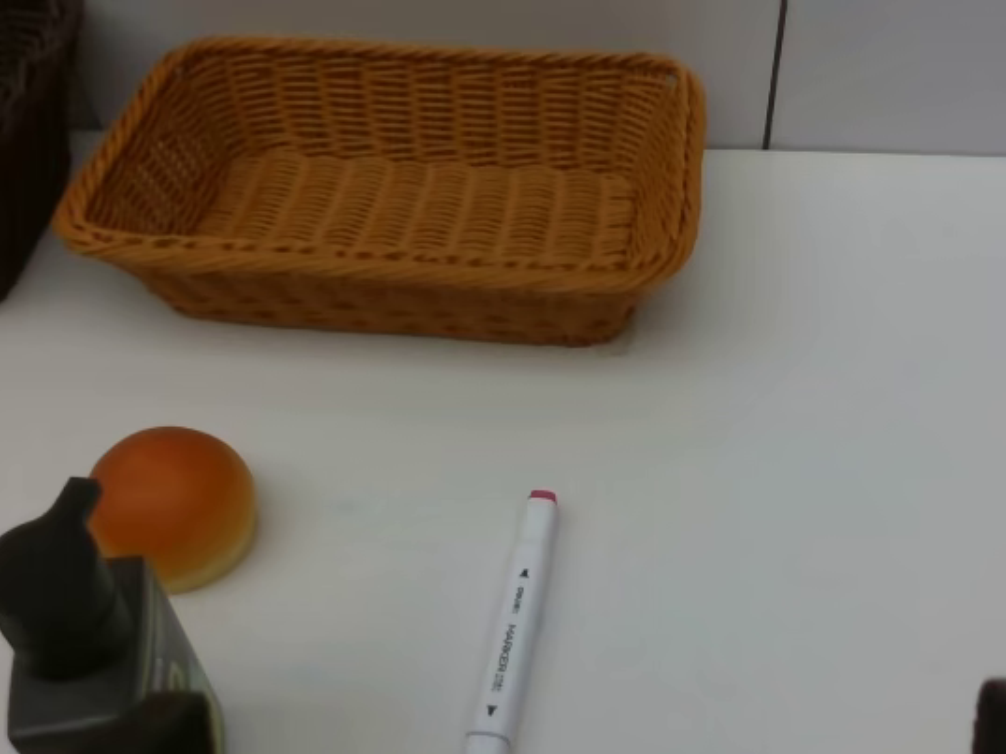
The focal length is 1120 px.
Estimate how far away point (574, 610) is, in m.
0.452
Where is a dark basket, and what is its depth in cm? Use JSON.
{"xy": [10, 141], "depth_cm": 54.8}
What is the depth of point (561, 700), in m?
0.425
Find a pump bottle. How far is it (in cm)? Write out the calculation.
Location: (73, 646)
Endpoints: (9, 695), (175, 616)
Apparent size = √((175 − 9)² + (695 − 616)²) = 184 px
Real size ≈ 5.5 cm
Distance = focal length × real size / apparent size = 1120 × 5.5 / 184 = 33.5 cm
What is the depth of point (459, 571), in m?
0.467
